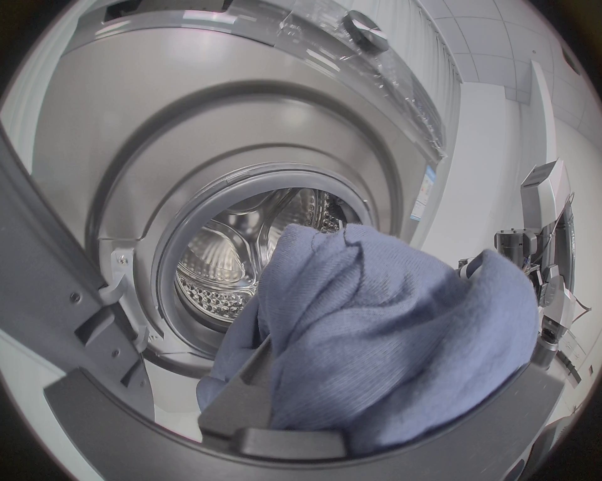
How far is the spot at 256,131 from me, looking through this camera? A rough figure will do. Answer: 12 centimeters
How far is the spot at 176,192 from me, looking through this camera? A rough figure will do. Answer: 11 centimeters
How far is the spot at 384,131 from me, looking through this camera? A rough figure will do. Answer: 16 centimeters
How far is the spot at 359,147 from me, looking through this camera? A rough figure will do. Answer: 17 centimeters
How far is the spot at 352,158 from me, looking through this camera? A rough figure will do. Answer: 17 centimeters
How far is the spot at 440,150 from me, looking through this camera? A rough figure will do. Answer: 23 centimeters
